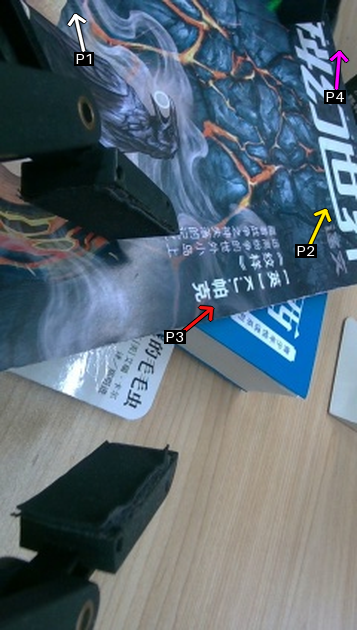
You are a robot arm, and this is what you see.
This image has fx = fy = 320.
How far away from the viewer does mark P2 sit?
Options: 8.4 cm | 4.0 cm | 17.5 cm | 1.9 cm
17.5 cm
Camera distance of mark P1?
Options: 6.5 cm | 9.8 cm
9.8 cm
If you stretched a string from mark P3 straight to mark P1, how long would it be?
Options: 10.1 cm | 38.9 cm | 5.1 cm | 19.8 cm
10.1 cm
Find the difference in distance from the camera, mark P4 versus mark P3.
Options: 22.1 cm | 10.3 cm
22.1 cm
